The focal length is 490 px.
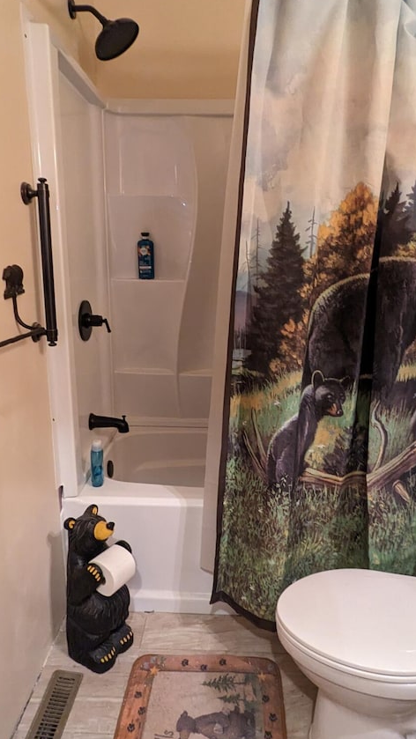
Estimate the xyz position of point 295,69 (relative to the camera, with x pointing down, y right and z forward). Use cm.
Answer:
(-77, 22, 125)

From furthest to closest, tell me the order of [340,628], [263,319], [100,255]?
1. [100,255]
2. [263,319]
3. [340,628]

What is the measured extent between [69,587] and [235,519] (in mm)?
556

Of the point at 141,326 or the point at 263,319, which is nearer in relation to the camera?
the point at 263,319

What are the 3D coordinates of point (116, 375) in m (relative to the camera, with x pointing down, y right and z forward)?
(0.03, -0.45, 2.45)

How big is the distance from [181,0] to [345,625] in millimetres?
2378

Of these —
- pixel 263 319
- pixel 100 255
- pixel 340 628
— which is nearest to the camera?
pixel 340 628

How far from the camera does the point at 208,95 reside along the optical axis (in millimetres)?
2211

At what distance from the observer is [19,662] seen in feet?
4.55

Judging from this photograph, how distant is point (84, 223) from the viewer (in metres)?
1.93

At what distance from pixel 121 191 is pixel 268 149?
1.21m

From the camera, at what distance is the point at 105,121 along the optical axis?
2.23 metres

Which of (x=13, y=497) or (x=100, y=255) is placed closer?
(x=13, y=497)

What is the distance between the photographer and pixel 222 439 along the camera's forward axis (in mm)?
1485

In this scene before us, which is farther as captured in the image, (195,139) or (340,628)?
(195,139)

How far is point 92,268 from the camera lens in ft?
6.77

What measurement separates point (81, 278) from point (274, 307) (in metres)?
0.85

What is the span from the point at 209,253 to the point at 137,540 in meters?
1.34

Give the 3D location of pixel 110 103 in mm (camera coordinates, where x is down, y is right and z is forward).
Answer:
(-1185, -433, 2184)

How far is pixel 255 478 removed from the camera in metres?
1.47

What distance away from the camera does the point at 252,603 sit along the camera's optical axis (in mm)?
1537

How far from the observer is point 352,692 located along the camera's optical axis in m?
1.09

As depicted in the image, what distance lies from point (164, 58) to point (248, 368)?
1.58 metres
